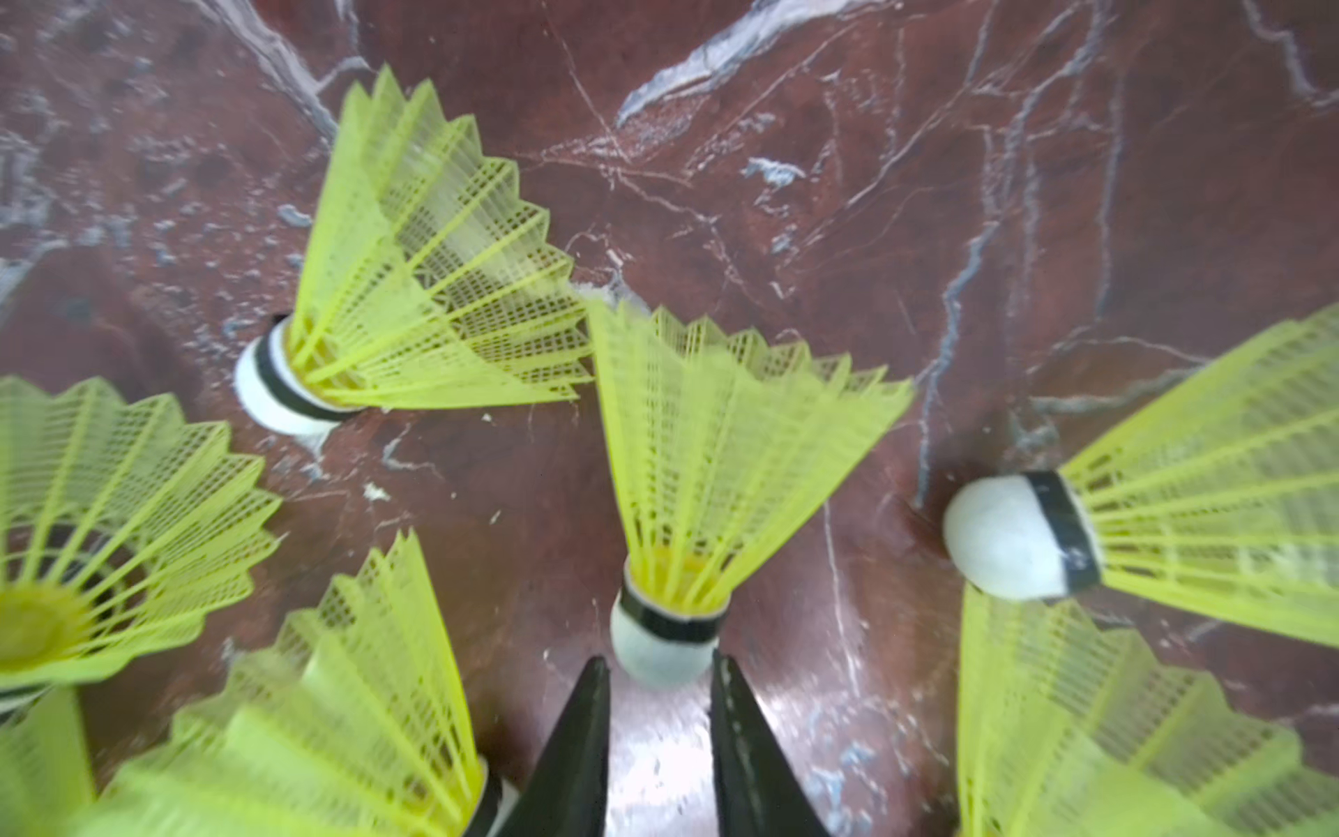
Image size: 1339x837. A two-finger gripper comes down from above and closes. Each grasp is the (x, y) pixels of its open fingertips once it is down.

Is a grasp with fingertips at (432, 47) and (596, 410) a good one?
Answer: No

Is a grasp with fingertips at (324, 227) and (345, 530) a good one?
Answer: Yes

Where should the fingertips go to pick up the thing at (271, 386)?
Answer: [[334, 98], [485, 465]]

